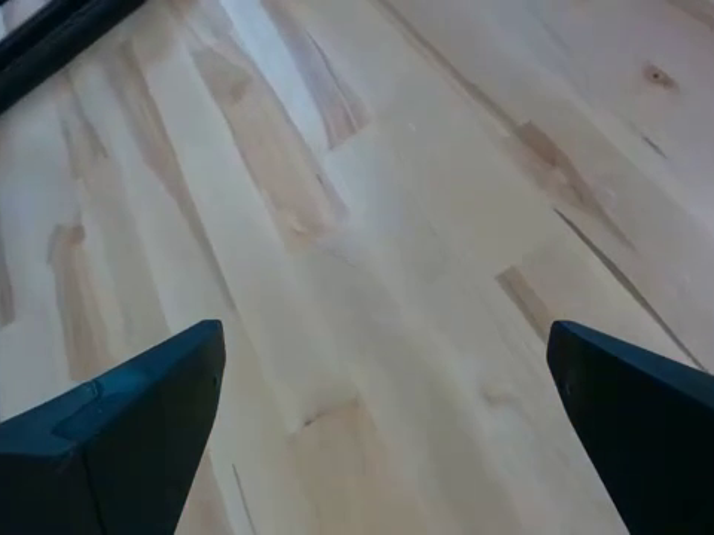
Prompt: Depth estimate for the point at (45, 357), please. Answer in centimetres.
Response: 33.1 cm.

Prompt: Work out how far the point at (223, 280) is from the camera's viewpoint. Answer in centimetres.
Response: 30.1 cm.

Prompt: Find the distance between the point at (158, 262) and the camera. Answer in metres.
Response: 0.325 m.

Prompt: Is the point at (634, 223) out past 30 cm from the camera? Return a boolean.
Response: False

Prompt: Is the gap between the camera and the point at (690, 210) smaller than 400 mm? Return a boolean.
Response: True

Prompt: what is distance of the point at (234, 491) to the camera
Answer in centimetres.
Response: 24.9 cm.

